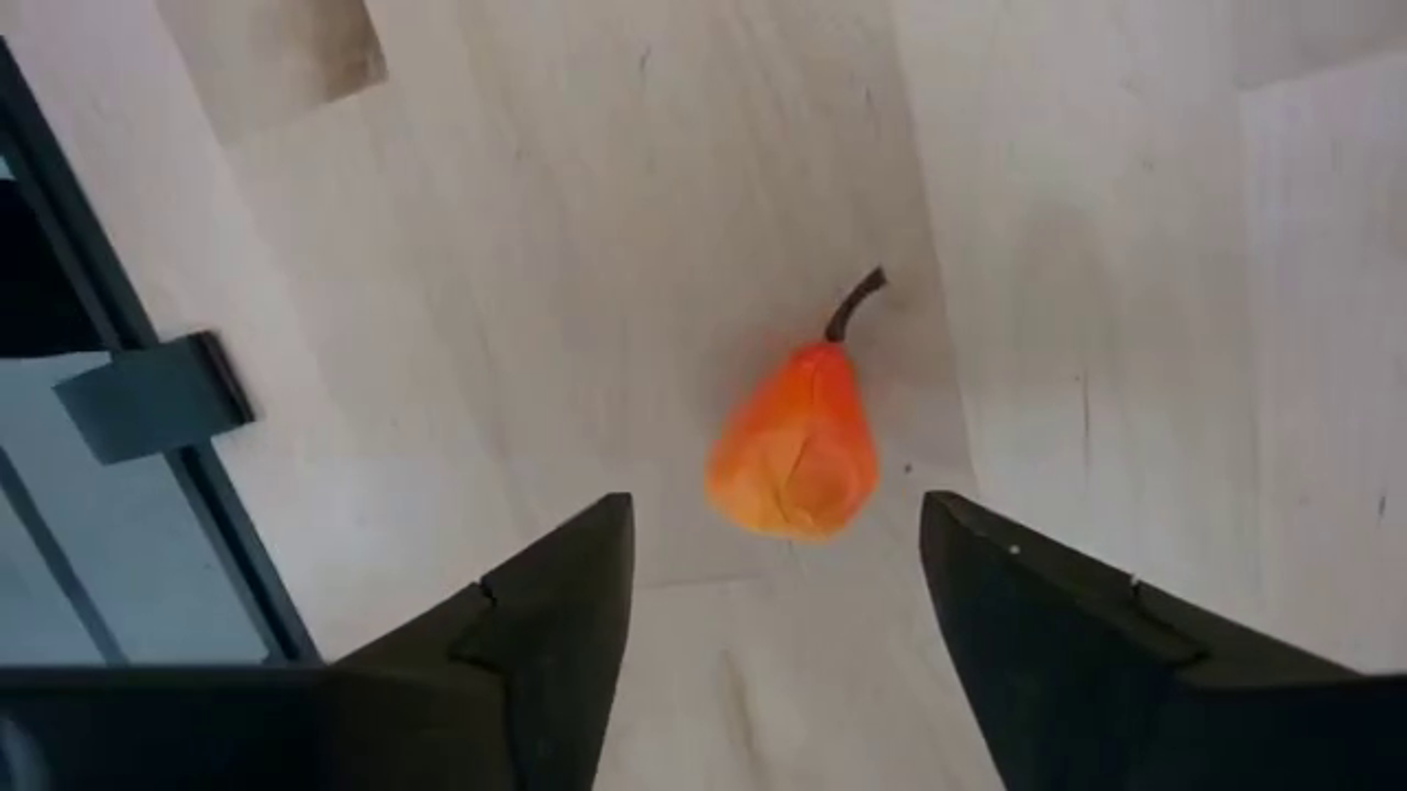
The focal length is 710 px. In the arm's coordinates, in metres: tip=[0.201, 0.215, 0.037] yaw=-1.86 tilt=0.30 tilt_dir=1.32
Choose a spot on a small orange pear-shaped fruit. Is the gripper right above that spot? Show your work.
Small orange pear-shaped fruit: pixel (796, 451)
Where the gripper would land: (793, 481)
Gap right in the picture ≈ 0.000 m
Gap up in the picture ≈ 0.004 m
Picture right, in the arm's axes = (cos(yaw), sin(yaw)) = (cos(-1.86), sin(-1.86)) = (-0.285, -0.958)
Picture up, in the arm's axes = (-sin(yaw), cos(yaw)) = (0.958, -0.285)
Move = gap right × picture right + gap up × picture up = 0.000 × (-0.285, -0.958) + 0.004 × (0.958, -0.285) = (0.004, -0.001) m
Target = tip + move = (0.201, 0.215) + (0.004, -0.001) = (0.205, 0.214) m
Distance to move = √(0.004² + (-0.001)²) = 0.004 m
Lined up (within 0.02 m)? 0.004 < 0.02, so yes
